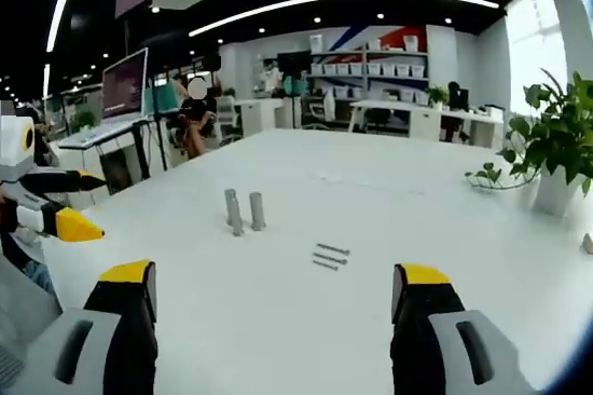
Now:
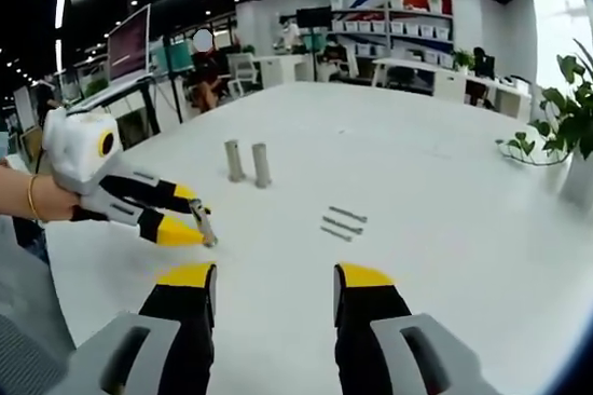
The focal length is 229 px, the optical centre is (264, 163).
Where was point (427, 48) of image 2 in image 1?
[403, 86]
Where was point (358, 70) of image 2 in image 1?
[335, 112]
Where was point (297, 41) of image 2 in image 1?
[277, 84]
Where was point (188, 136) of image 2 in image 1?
[181, 182]
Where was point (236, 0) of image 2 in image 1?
[220, 41]
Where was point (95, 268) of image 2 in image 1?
hidden
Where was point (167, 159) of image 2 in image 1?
[163, 205]
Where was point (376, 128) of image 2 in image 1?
[356, 174]
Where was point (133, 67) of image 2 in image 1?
[127, 108]
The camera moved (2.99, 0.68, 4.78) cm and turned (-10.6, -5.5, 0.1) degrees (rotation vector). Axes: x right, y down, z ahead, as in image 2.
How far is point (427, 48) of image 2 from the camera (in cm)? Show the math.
Match in image 1: (403, 86)
Lens distortion: too large to triangulate
Estimated depth ≈ 355.0 cm
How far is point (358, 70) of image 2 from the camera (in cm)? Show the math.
Match in image 1: (335, 112)
Lens distortion: too large to triangulate
Estimated depth ≈ 452.3 cm
